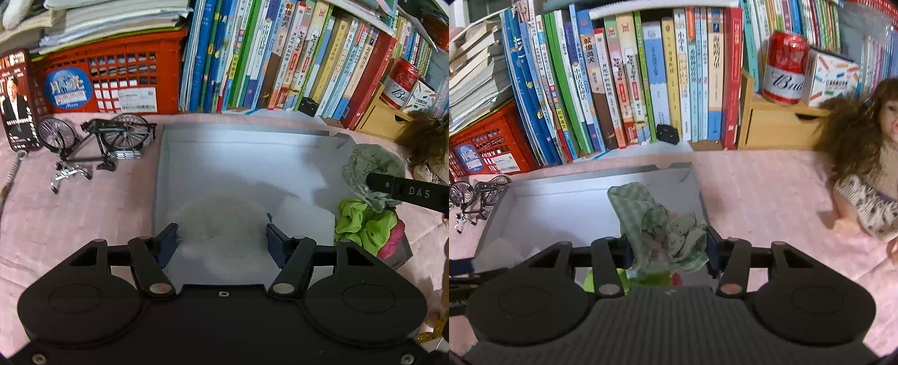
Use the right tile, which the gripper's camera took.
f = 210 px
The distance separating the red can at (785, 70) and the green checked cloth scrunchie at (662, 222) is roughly 269 millimeters.
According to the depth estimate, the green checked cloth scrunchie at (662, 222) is 128 millimeters from the camera.
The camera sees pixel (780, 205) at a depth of 252 millimeters.
